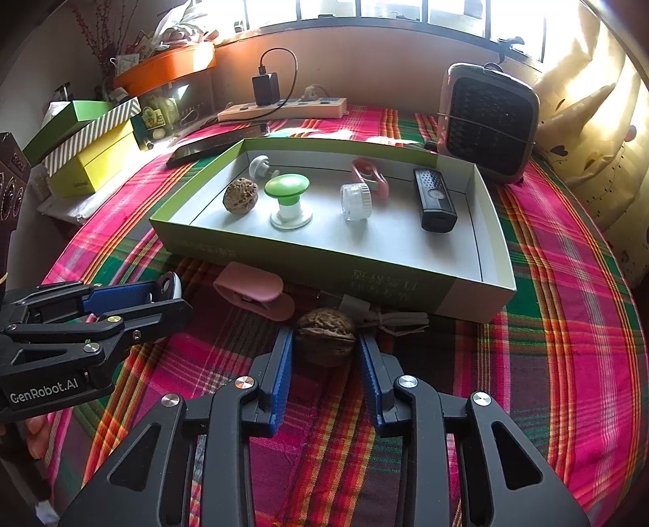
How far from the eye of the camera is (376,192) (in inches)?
8.22

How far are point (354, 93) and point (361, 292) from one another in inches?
20.51

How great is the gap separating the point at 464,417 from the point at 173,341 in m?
0.155

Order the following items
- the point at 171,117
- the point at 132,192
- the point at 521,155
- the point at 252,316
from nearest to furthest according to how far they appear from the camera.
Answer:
the point at 252,316 → the point at 521,155 → the point at 132,192 → the point at 171,117

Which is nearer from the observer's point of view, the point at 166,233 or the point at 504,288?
the point at 504,288

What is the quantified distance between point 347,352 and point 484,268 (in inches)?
4.48

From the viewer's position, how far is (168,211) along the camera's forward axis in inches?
6.58

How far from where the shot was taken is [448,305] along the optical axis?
0.400 ft

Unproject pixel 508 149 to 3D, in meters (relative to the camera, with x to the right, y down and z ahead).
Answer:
(0.202, -0.133, 0.190)

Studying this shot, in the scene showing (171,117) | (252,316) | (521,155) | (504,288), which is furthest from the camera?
(171,117)

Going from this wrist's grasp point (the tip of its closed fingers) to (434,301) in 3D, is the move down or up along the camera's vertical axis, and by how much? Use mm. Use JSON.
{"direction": "up", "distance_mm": 21}

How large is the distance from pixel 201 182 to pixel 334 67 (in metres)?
0.455

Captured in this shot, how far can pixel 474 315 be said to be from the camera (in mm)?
122

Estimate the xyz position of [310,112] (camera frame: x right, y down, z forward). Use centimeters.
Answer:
(-2.2, -28.2, 37.5)

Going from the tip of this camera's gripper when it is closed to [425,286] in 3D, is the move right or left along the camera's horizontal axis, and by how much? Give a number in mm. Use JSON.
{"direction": "right", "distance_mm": 50}

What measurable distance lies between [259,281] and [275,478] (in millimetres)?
101

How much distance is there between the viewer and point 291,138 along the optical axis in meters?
0.224

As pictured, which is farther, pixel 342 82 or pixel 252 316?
pixel 342 82

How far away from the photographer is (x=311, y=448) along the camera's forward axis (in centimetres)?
9.4

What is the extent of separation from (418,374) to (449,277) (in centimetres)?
5.2

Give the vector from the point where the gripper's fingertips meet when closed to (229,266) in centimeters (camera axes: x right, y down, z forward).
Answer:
(-5.5, -4.0, 1.0)

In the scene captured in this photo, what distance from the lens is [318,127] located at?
1.124 feet

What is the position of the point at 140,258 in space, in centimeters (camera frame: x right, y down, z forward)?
(-16.4, -1.3, 18.1)

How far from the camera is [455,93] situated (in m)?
0.186

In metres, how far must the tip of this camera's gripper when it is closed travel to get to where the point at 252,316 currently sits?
0.045

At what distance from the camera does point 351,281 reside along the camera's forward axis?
0.131 meters

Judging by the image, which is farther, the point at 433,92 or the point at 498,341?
the point at 433,92
